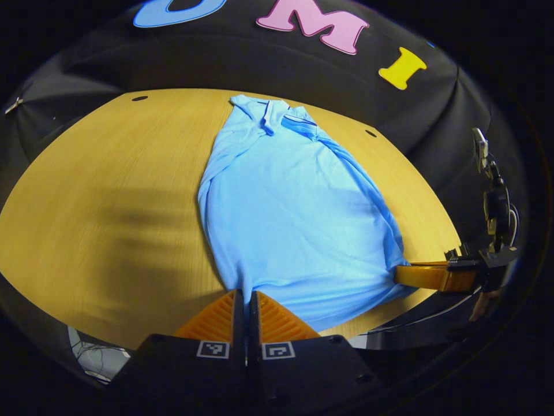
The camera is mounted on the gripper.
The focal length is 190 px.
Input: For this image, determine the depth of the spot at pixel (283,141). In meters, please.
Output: 0.314 m
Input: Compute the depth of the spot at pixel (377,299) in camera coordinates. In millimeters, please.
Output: 161 mm
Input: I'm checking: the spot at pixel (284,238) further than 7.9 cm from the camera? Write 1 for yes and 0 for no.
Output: 1
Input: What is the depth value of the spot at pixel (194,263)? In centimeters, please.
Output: 14.2 cm
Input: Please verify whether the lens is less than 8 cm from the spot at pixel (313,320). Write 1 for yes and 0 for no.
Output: 0
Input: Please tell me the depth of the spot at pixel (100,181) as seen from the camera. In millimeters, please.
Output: 155 mm
